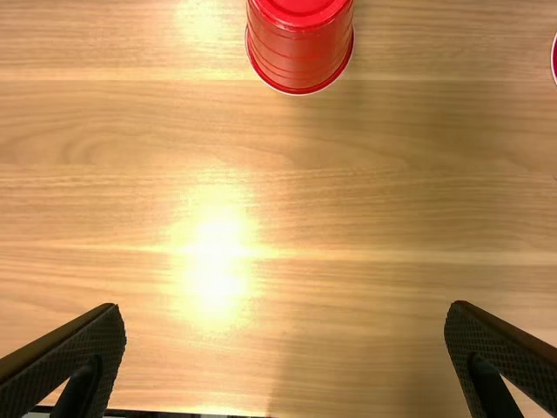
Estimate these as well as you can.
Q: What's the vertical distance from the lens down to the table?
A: The camera is 31.5 cm above the table.
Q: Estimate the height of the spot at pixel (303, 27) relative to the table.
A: Measured up from the table, the spot at pixel (303, 27) is at 10.8 cm.
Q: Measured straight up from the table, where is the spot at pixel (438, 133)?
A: Relative to the table, the height of the spot at pixel (438, 133) is 0.0 cm.
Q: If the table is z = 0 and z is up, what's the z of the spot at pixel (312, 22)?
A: Relative to the table, the height of the spot at pixel (312, 22) is 10.9 cm.
